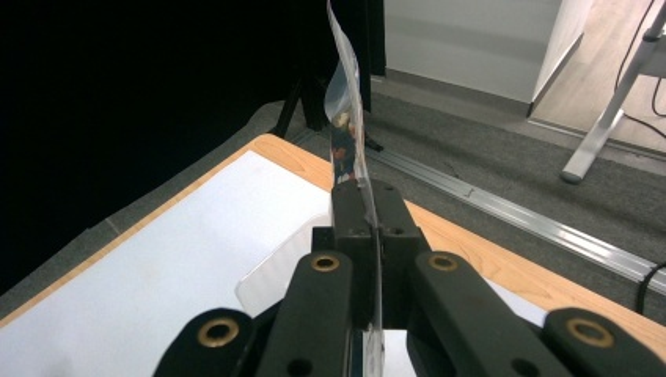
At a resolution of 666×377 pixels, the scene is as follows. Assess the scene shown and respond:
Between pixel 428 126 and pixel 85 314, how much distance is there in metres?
1.449

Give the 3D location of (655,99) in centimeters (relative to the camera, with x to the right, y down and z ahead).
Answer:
(140.5, -38.4, 147.6)

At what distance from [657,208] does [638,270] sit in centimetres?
28.4

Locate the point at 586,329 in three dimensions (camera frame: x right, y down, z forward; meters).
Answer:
(0.042, 0.023, 0.055)

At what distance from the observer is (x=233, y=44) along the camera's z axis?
1319mm

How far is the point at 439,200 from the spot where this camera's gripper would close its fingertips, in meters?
1.232

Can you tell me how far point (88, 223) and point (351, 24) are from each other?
124.5 centimetres

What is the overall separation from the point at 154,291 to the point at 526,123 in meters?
1.581

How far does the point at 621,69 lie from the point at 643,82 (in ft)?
0.348

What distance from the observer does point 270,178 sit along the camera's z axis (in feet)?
1.773

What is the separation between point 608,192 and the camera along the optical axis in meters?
1.196

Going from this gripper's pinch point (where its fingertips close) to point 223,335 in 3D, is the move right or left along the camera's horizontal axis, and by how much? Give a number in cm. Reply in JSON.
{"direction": "left", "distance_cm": 2.7}

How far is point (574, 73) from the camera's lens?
1706 millimetres

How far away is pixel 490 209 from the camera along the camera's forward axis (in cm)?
121.6

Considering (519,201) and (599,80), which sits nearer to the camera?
(519,201)

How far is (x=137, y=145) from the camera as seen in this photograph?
1258 mm

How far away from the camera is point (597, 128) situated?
4.417ft

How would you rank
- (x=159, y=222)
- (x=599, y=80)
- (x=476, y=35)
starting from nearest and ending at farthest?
1. (x=159, y=222)
2. (x=476, y=35)
3. (x=599, y=80)

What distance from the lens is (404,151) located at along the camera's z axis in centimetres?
148.7

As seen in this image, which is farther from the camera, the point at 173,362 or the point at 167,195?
the point at 167,195

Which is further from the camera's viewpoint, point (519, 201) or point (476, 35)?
point (476, 35)

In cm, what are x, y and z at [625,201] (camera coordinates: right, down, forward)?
(100.6, 4.7, 116.1)

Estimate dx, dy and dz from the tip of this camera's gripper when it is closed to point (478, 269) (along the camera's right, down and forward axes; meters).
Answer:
(0.163, 0.089, 0.288)

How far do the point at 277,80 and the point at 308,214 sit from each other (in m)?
1.221

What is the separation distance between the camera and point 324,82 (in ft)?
4.934

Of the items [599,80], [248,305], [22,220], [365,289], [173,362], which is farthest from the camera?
[599,80]

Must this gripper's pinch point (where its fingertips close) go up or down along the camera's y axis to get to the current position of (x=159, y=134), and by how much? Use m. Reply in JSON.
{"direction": "up", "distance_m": 0.211}
